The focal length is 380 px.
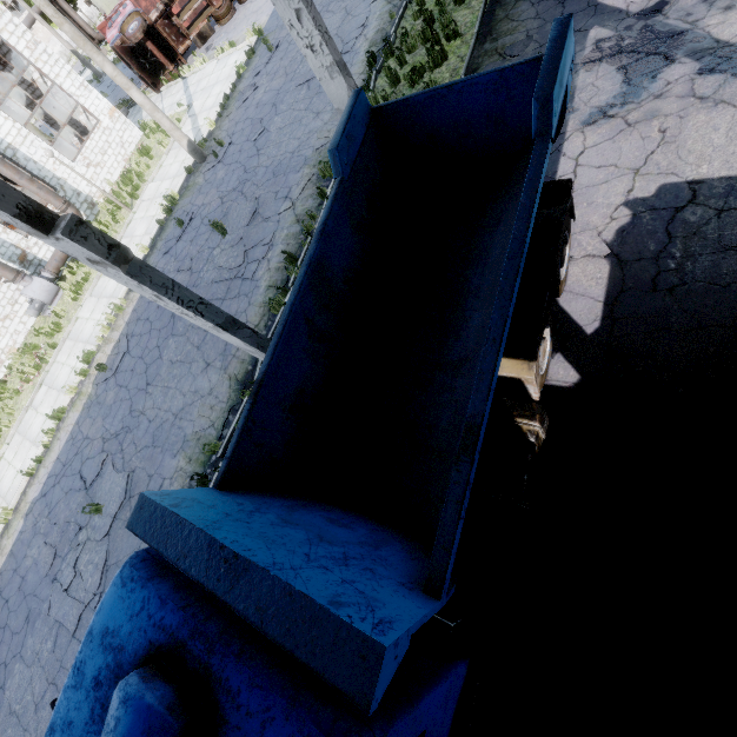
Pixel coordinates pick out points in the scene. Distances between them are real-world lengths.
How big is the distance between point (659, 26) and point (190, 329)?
12.9 meters

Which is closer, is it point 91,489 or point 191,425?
point 191,425

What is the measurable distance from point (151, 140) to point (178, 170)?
5845 millimetres

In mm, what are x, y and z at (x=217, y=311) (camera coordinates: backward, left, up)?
(-6168, 2479, 937)

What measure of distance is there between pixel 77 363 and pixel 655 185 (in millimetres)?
17972

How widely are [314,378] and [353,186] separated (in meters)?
2.85

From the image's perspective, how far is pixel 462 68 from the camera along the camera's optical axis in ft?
31.5

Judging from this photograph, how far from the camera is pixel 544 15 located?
8.86m

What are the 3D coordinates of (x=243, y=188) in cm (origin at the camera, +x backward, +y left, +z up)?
(-1299, 433, 621)

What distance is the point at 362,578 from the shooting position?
2.85m

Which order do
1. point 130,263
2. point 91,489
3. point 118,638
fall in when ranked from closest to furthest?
point 118,638
point 130,263
point 91,489

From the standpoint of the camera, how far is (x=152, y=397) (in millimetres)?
10971

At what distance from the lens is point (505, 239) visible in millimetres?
4823

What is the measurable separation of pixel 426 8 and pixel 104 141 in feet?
59.8

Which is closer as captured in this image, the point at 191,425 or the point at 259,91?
the point at 191,425

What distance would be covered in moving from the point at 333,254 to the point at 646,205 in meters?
5.14

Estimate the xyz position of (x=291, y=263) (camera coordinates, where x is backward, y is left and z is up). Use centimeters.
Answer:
(-984, 202, 276)

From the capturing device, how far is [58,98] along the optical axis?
20.3 metres

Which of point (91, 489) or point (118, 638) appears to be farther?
point (91, 489)

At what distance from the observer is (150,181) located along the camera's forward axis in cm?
1759

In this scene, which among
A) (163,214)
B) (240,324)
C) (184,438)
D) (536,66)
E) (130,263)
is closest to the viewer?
(536,66)

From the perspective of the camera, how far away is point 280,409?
4.79 m

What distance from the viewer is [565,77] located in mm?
3955
